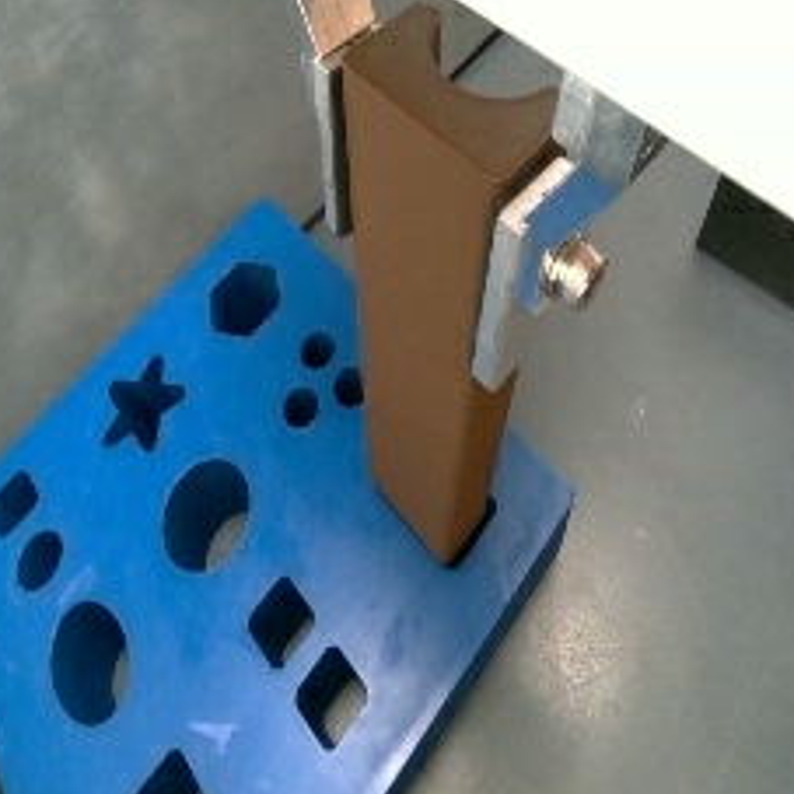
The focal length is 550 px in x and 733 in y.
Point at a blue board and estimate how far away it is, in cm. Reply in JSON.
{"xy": [117, 673], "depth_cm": 28.2}
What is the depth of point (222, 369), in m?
0.291
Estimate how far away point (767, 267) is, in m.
0.317
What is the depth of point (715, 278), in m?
0.334
